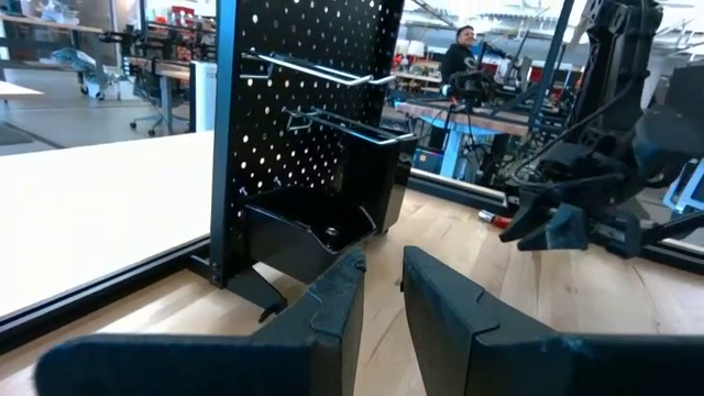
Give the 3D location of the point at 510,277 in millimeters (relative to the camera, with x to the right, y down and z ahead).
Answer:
(213, 104, 482)

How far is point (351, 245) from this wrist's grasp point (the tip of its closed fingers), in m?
0.21

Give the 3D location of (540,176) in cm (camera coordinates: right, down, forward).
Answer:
(24.3, -3.2, 46.2)

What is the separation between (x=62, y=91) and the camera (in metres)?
4.04

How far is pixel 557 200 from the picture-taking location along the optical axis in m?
0.45

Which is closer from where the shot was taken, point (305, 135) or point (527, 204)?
point (305, 135)

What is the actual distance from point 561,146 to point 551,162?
24 millimetres

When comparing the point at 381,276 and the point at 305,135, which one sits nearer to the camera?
the point at 305,135

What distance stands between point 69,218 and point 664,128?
73.8 cm

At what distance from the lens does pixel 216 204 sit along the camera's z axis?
311 millimetres

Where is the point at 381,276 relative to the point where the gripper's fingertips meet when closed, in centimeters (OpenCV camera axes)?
(2.3, 7.5, 33.3)

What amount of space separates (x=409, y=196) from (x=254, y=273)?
0.46 m

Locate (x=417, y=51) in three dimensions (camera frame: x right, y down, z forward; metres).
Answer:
(0.794, -1.889, 4.471)

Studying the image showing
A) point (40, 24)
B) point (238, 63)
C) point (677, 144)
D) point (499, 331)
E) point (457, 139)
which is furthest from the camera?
point (40, 24)

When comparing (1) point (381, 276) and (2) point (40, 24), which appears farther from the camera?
(2) point (40, 24)

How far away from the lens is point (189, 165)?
0.73 metres

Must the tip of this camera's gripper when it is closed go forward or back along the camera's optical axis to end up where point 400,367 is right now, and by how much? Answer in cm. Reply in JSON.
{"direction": "forward", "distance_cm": 20.0}

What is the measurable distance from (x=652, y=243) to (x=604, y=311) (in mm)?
300

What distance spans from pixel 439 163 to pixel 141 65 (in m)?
3.56

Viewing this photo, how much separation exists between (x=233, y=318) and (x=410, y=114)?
214.9 cm

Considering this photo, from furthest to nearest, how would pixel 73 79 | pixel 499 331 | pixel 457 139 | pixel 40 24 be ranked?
pixel 73 79 → pixel 40 24 → pixel 457 139 → pixel 499 331

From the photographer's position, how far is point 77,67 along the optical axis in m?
4.04

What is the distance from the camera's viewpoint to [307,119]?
0.40 meters

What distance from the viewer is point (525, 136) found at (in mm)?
2039

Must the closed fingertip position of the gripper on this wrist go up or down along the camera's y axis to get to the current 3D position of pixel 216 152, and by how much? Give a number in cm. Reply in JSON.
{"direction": "up", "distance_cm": 6.0}

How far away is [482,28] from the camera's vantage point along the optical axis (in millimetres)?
3906

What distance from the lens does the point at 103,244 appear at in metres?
0.42
